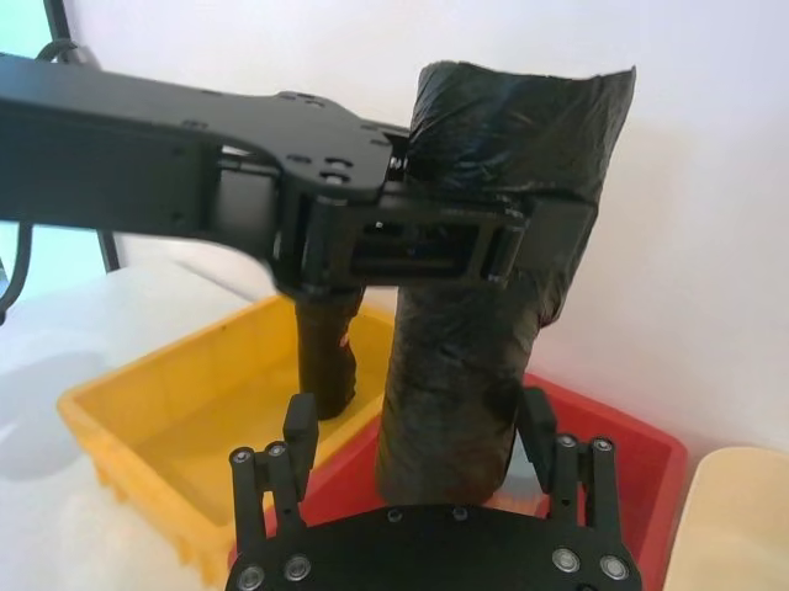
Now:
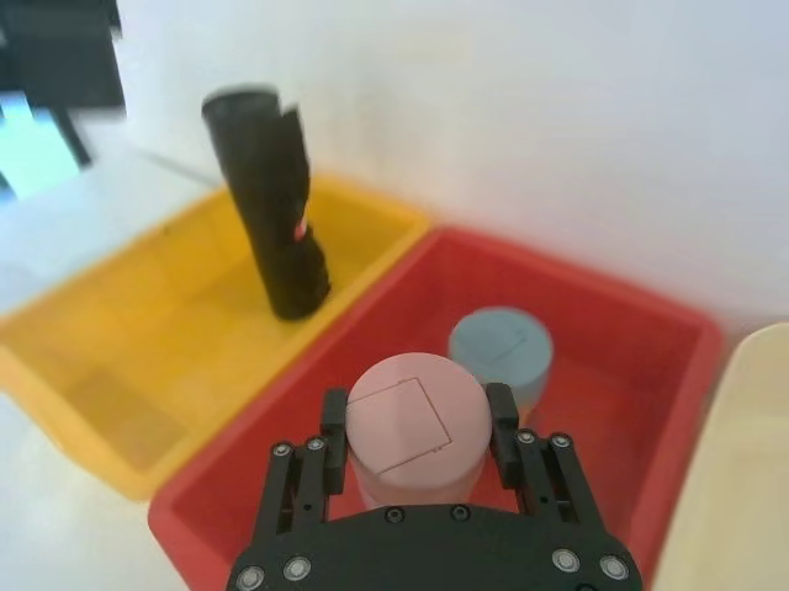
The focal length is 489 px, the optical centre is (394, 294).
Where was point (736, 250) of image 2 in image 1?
[693, 386]
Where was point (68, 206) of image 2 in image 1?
[108, 301]
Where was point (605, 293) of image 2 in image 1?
[595, 413]
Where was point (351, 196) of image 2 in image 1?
[382, 318]
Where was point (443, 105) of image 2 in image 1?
hidden
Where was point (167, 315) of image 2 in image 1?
[203, 405]
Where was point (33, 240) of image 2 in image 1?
[74, 327]
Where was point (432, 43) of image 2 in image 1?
hidden
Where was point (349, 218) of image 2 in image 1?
[377, 337]
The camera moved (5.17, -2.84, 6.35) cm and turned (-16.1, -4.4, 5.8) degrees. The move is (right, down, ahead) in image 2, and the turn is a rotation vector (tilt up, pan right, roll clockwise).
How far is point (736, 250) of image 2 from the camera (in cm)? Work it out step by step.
Match in image 1: (693, 386)
Lens distortion: small
Corrected for the turn = (693, 386) rotated by (16.1, 4.4, -5.8) degrees = (747, 215)
Shift in y = 215 - 250 = -35 px
Pixels from centre = 215 - 294 = -79 px
Depth = (focal length × move down - pixels from centre × move ahead) / shift = (489 × (-2.84) - (-79) × 6.35) / (-35) = (-1388.76 - (-501.65)) / (-35) = -887.11 / (-35) = 25.3 cm
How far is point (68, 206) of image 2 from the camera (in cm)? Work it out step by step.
Match in image 1: (108, 301)
Lens distortion: small
Corrected for the turn = (108, 301) rotated by (16.1, 4.4, -5.8) degrees = (145, 190)
Shift in x = 145 - 68 = 77 px
Pixels from centre = 145 - 394 = -249 px
Depth = (focal length × move right - pixels from centre × move ahead) / shift = (489 × 5.17 - (-249) × 6.35) / 77 = (2528.13 - (-1581.15)) / 77 = 4109.28 / 77 = 53.4 cm
